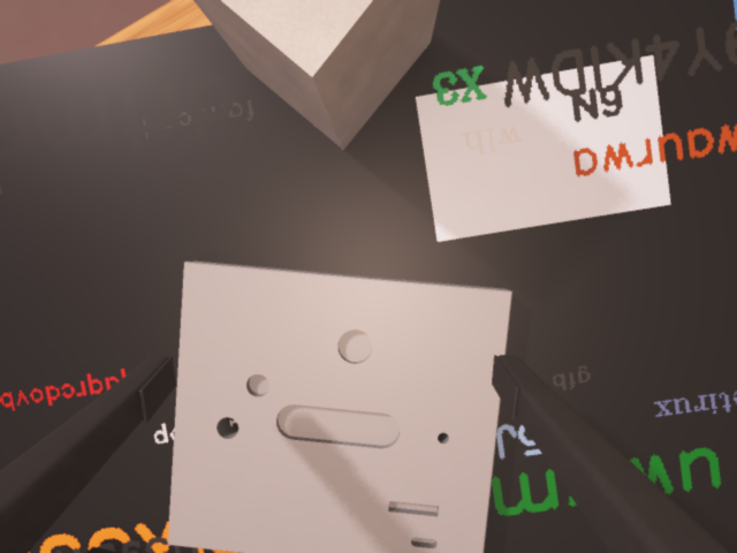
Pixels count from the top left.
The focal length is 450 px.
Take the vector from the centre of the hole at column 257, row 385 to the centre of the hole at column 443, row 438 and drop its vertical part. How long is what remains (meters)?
about 0.081 meters

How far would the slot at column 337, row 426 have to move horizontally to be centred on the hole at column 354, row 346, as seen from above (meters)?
about 0.035 meters

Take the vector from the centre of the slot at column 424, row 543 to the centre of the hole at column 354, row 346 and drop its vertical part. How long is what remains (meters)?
about 0.089 meters

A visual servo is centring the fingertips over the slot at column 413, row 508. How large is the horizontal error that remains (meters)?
about 0.074 meters

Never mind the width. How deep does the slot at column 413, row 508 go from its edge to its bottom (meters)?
about 0.003 meters

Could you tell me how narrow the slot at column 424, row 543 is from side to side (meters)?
about 0.004 meters

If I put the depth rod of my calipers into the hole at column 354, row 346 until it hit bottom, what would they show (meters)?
about 0.003 meters

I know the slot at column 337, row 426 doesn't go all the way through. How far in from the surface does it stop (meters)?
about 0.003 meters

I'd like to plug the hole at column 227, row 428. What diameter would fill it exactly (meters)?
about 0.009 meters

